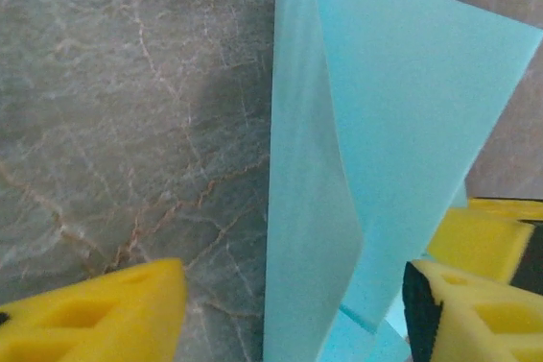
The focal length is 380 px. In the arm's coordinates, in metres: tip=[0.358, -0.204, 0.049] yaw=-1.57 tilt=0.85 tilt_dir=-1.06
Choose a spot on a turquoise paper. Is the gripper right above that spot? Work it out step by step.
Turquoise paper: pixel (395, 75)
Where the gripper would land: (216, 247)
Gap right in the image ≈ 0.035 m
Gap up in the image ≈ 0.052 m
Image right, in the arm's axes = (cos(yaw), sin(yaw)) = (cos(-1.57), sin(-1.57)) = (0.001, -1.000)
Image up, in the arm's axes = (-sin(yaw), cos(yaw)) = (1.000, 0.001)
Move = gap right × image right + gap up × image up = 0.035 × (0.001, -1.000) + 0.052 × (1.000, 0.001) = (0.052, -0.035) m
Goal = tip + move = (0.358, -0.204) + (0.052, -0.035) = (0.410, -0.239) m
Distance to move = √(0.052² + (-0.035)²) = 0.063 m
Lined up (within 0.02 m)? 0.063 ≥ 0.02, so no
